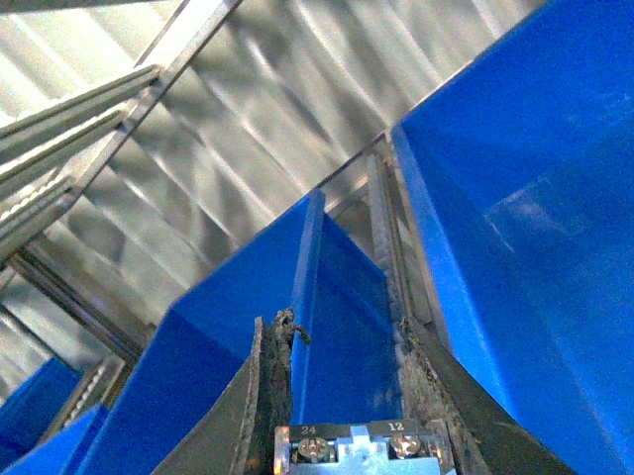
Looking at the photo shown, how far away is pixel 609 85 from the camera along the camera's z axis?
0.42m

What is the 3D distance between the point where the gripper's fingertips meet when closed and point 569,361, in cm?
30.4

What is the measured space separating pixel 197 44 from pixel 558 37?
796mm

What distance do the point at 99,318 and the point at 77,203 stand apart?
0.39 metres

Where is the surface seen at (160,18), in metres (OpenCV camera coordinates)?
(-0.386, -0.555, 0.969)

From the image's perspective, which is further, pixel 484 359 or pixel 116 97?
pixel 116 97

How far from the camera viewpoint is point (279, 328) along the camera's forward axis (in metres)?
0.09

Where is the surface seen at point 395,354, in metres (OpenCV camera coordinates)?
(0.092, 0.131, 0.458)

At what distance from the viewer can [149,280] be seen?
1364 millimetres

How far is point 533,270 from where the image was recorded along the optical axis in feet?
1.33

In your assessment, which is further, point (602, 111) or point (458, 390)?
point (602, 111)

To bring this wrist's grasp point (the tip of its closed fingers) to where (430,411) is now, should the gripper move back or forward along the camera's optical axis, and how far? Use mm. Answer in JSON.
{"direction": "back", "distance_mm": 26}

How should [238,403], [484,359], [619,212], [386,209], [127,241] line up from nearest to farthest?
[238,403] → [484,359] → [619,212] → [386,209] → [127,241]

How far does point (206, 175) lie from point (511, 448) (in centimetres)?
118.9

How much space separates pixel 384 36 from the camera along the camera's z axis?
944 millimetres

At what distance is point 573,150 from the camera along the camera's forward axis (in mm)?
461

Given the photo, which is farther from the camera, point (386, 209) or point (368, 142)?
point (368, 142)

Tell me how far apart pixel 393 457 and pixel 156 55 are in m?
1.10

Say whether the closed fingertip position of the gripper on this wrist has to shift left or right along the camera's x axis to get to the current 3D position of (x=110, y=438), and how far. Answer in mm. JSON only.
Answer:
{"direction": "left", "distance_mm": 256}

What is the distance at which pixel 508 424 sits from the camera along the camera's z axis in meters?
0.07

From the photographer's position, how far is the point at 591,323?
1.078 ft

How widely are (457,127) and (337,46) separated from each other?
626 millimetres

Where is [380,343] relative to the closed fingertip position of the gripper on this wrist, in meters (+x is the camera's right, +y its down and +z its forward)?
(0.065, 0.093, 0.345)

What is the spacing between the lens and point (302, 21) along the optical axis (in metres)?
0.95

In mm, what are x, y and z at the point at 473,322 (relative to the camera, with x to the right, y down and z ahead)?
(76, 39, 192)

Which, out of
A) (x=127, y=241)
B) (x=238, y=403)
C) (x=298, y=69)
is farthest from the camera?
(x=127, y=241)

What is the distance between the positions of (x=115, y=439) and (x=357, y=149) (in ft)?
2.80
